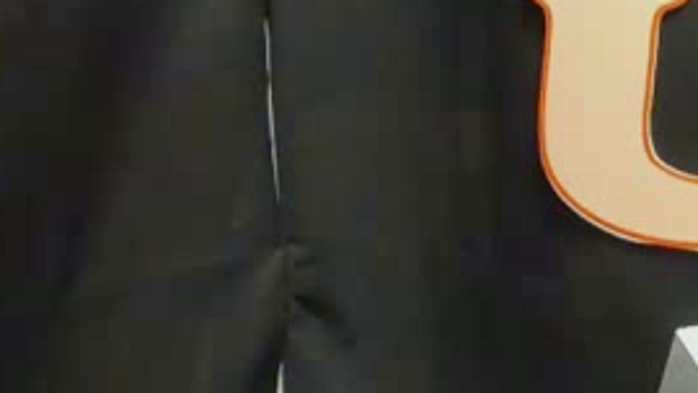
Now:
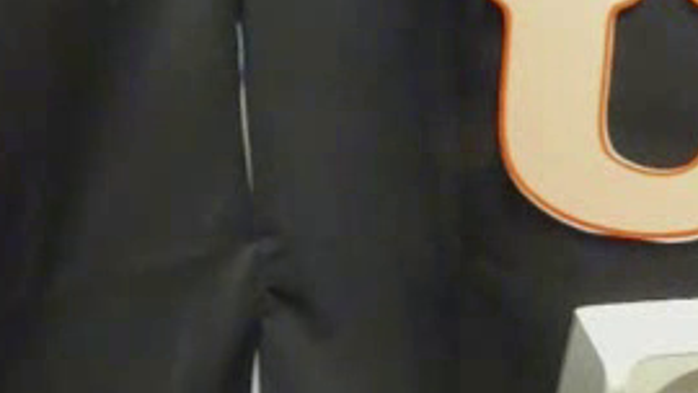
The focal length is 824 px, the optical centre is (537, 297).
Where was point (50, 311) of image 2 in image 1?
[70, 320]
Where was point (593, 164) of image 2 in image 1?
[636, 171]
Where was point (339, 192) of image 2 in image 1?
[370, 197]
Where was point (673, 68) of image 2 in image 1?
out of view
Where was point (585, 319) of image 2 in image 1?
[686, 341]
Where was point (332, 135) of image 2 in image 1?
[363, 138]
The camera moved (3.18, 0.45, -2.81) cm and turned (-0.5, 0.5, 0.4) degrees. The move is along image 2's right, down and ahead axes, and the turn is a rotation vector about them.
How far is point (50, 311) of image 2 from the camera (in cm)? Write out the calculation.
Same point in image 1: (70, 320)
Lens distortion: too large to triangulate
Estimated depth ≈ 59.6 cm
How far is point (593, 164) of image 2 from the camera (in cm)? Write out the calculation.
Same point in image 1: (636, 171)
Lens distortion: too large to triangulate
Estimated depth ≈ 79.5 cm
